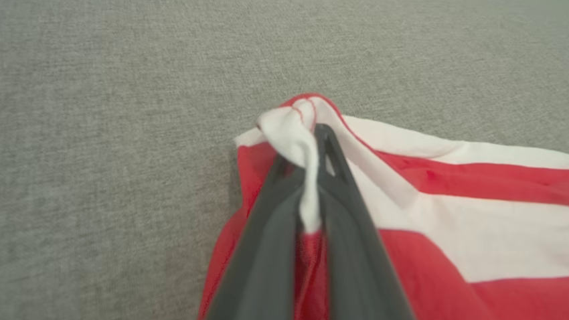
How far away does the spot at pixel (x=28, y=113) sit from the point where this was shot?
It's 11.7 cm away.
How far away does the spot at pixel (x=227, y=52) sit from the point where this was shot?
Depth: 15.7 cm.
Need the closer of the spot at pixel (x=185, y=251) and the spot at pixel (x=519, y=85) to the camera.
The spot at pixel (x=185, y=251), it seems.
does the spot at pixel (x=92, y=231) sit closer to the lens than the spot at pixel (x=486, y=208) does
Yes
